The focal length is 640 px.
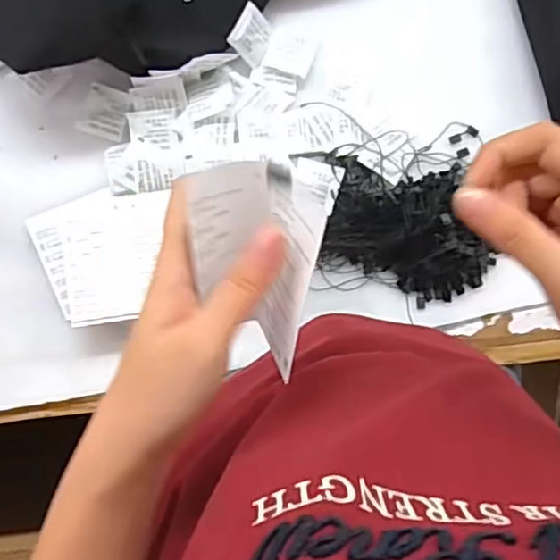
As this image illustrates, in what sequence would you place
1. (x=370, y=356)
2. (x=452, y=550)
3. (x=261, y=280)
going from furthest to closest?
(x=370, y=356)
(x=261, y=280)
(x=452, y=550)

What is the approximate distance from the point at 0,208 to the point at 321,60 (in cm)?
30.3

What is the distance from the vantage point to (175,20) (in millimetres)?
506

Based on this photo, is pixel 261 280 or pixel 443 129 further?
pixel 443 129

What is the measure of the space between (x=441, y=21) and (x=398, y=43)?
45 millimetres

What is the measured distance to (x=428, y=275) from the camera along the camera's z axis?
0.543 meters

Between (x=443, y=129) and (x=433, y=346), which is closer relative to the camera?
(x=433, y=346)

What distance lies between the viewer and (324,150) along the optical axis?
0.542 metres

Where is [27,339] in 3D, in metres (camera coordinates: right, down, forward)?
(-0.213, 0.049, 0.554)

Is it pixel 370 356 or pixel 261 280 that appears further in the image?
pixel 370 356

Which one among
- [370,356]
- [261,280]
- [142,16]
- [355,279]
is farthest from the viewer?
[355,279]

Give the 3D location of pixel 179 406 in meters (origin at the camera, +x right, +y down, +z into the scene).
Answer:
(-0.040, 0.050, 0.264)

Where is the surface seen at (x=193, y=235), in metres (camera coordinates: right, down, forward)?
(-0.036, -0.019, 0.271)

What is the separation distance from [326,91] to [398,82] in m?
0.065

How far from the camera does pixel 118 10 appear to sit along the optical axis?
0.484 meters

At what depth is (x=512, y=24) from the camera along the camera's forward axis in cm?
55.0

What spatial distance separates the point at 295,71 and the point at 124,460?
380 millimetres

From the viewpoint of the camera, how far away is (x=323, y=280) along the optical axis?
54.4cm

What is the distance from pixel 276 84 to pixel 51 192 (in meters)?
0.213

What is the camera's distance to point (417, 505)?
0.242 metres

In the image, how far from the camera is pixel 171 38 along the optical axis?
0.498 metres

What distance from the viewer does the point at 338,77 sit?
1.789 ft

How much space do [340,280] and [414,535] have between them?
0.339 m
